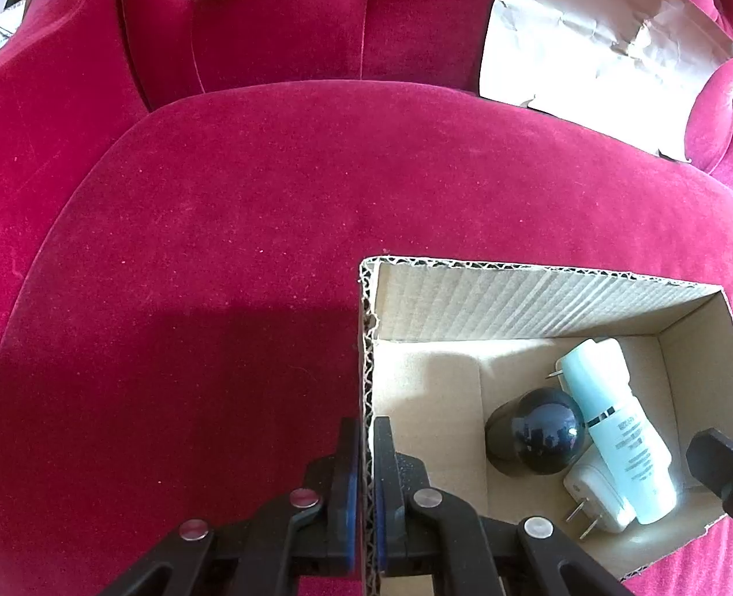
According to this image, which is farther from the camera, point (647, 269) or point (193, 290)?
point (647, 269)

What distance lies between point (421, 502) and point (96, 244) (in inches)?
10.66

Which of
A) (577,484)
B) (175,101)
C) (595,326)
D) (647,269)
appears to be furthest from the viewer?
(175,101)

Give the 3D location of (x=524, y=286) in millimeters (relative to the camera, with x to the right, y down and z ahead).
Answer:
(61, -6, 129)

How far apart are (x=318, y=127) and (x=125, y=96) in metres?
0.27

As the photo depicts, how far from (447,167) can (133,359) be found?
9.49 inches

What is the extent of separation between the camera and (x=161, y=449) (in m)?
0.14

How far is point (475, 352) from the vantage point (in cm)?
17.0

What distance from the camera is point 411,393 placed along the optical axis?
16.0 centimetres

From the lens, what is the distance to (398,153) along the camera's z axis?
25.3 centimetres

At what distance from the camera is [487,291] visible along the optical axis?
0.13 metres

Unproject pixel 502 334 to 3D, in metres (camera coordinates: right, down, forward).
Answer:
(0.067, 0.017, 0.168)

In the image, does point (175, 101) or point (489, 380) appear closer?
point (489, 380)

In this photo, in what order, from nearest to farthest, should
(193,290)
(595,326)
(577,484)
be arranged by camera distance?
(577,484), (595,326), (193,290)

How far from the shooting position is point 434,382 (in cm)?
16.3

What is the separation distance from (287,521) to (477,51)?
1.326 ft

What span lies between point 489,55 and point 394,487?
0.38 meters

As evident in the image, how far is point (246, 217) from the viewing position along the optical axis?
21.7cm

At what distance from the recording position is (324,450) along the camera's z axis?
0.484 ft

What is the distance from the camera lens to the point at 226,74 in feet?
1.07

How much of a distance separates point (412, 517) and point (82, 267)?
26.5cm

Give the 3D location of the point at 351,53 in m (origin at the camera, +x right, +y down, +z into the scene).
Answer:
(-0.016, -0.262, 0.315)

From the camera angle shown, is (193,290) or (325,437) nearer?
(325,437)
